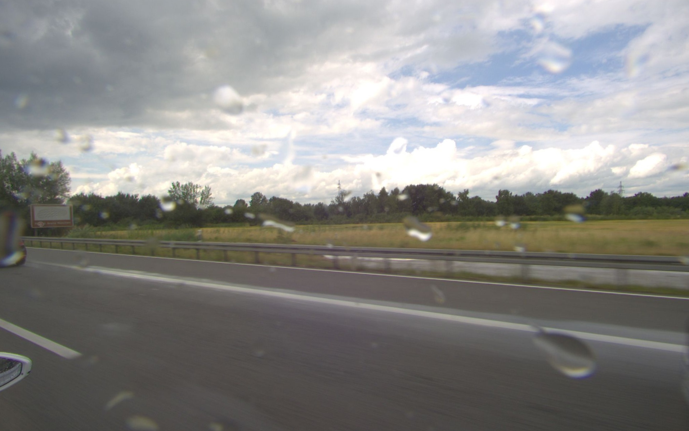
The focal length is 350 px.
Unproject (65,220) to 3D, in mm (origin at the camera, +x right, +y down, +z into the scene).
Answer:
(-31577, 485, 40030)

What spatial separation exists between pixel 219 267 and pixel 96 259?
23.4ft

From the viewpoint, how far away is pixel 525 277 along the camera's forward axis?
9.22m

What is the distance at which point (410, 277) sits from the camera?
9.85 metres

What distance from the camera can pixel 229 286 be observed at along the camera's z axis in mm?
8434

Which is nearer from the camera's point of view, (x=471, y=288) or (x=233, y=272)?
(x=471, y=288)

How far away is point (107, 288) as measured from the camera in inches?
324

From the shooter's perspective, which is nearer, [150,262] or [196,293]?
[196,293]

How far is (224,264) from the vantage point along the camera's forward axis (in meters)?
13.4

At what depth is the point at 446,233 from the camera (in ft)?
111

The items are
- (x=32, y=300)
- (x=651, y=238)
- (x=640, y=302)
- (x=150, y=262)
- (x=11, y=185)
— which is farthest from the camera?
(x=11, y=185)

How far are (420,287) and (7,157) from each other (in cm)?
5366

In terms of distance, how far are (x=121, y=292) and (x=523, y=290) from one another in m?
8.81

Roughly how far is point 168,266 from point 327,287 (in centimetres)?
721

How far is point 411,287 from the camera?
26.9 ft

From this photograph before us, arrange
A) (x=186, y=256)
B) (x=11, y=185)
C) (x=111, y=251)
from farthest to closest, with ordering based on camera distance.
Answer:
(x=11, y=185) → (x=111, y=251) → (x=186, y=256)

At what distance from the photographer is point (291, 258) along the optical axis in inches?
611

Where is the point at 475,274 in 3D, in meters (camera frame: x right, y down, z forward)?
(3.93, 1.69, 10.57)

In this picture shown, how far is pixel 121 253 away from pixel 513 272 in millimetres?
18542

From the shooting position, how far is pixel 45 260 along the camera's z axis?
13781 millimetres

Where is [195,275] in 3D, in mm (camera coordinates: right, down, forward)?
(-4330, 1675, 10259)

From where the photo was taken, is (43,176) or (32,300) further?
(43,176)

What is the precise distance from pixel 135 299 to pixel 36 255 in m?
9.98
